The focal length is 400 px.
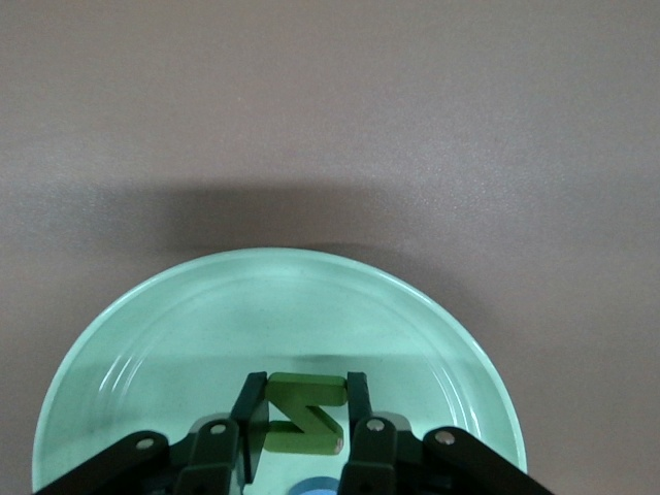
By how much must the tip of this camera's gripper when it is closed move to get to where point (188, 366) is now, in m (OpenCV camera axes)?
(-0.053, -0.008, 0.011)

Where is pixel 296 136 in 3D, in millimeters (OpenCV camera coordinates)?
(-15, -47, 167)

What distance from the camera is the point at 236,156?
169 millimetres

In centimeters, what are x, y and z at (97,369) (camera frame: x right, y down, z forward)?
(-9.7, 5.0, 16.3)

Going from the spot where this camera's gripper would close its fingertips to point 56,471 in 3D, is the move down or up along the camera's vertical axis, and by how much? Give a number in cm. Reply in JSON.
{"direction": "down", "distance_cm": 3.3}

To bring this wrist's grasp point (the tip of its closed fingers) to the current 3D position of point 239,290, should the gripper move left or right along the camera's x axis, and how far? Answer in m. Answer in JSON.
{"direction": "left", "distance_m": 0.028}

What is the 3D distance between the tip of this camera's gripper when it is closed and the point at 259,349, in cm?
2.8

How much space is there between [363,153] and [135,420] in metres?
0.155

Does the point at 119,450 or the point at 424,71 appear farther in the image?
the point at 424,71

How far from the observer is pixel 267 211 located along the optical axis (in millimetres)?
171

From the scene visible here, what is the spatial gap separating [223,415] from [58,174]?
129 millimetres

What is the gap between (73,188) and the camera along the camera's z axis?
17.3cm

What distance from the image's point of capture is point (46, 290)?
0.178 m

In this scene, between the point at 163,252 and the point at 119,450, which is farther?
the point at 163,252

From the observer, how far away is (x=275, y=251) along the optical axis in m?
0.147

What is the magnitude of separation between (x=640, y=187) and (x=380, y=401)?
142 millimetres

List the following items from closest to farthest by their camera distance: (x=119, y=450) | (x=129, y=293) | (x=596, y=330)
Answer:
(x=119, y=450)
(x=129, y=293)
(x=596, y=330)

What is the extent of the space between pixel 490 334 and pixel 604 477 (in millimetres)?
86

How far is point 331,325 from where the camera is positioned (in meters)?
0.171

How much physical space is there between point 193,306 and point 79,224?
0.208ft

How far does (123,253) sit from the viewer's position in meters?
0.175

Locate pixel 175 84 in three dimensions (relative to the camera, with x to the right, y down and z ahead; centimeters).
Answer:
(-6.6, -6.9, 16.6)

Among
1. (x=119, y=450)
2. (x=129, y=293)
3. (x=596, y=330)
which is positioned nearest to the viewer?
(x=119, y=450)

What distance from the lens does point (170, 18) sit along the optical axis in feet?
0.537

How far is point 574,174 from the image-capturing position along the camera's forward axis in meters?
0.165

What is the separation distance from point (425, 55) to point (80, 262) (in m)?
0.173

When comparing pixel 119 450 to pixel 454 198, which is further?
pixel 454 198
